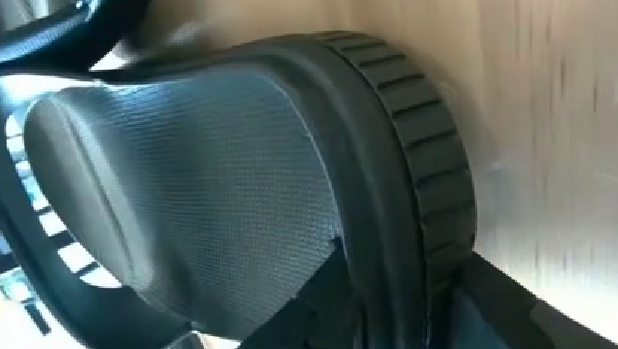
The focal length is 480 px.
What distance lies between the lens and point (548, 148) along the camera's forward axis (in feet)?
0.273

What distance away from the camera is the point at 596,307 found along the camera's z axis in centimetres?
9.1

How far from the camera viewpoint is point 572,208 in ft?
0.280

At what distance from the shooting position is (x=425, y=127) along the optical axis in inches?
3.32

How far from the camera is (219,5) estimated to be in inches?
5.29

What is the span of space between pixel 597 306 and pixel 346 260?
0.052m

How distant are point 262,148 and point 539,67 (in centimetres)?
5.9

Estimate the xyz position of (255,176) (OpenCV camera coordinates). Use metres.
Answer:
(-0.012, 0.001, 0.116)

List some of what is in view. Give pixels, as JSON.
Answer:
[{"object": "slide", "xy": [243, 205]}]

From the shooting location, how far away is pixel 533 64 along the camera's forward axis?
0.078 metres

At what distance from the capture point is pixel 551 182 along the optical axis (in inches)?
3.39

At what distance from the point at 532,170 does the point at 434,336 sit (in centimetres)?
3.6

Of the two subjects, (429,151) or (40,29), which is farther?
(40,29)

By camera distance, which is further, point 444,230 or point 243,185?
point 243,185

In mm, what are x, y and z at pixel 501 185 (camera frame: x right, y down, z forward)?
(40, 2, 96)

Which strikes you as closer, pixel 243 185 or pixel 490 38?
pixel 490 38

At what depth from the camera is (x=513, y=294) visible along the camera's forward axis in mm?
73

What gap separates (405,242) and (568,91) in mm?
37
